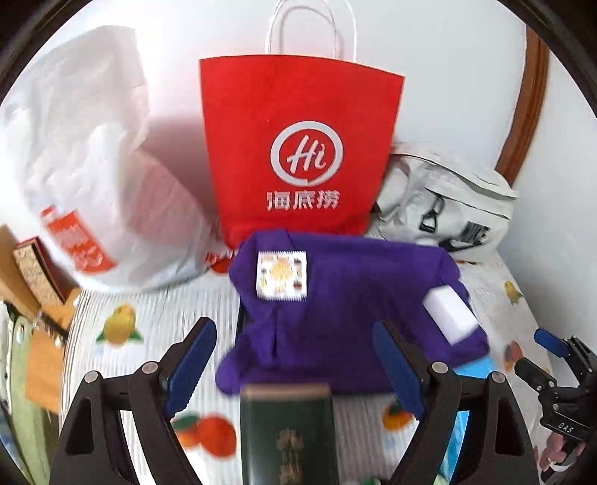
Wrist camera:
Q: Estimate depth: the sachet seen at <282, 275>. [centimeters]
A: 29.7 centimeters
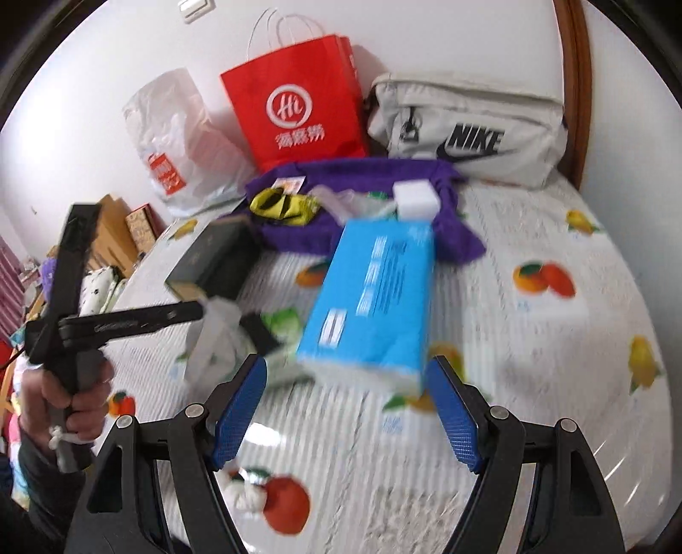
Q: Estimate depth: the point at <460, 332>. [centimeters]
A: 22.0 centimeters
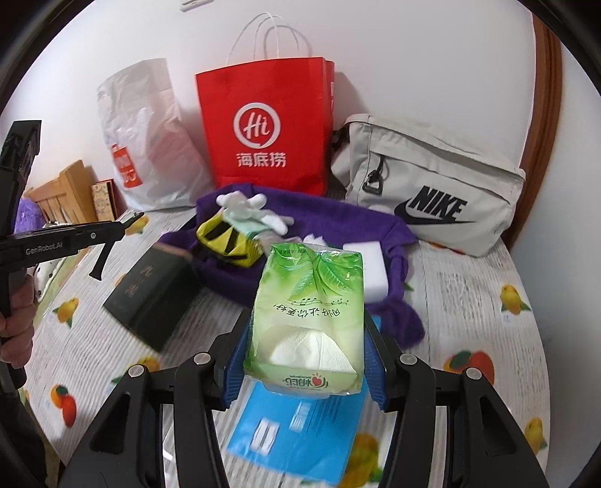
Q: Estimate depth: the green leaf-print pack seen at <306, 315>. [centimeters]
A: 10.1 centimeters
